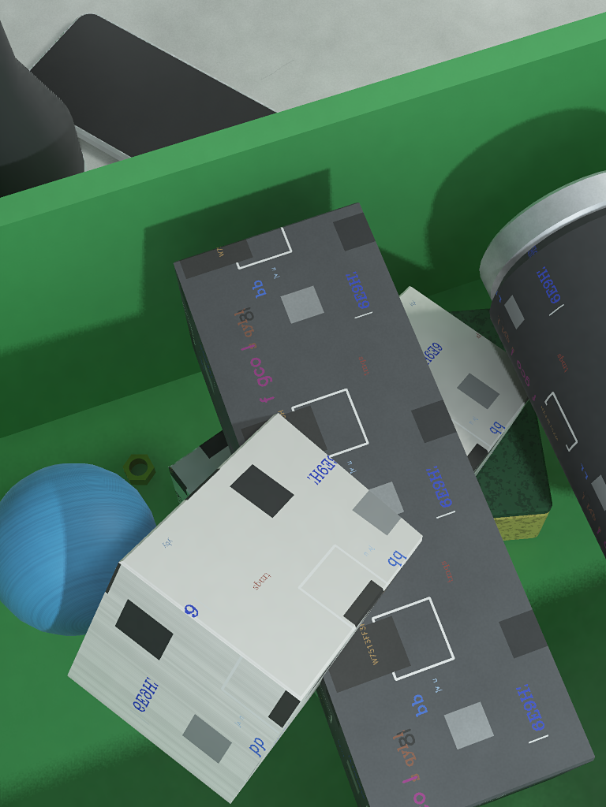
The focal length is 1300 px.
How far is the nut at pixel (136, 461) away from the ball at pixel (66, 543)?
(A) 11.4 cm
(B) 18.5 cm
B
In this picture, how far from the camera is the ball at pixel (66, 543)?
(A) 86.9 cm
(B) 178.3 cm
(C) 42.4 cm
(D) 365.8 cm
C
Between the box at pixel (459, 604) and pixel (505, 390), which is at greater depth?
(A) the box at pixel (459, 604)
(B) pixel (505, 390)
B
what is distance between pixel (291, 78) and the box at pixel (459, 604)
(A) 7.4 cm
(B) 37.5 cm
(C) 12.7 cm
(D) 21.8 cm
B
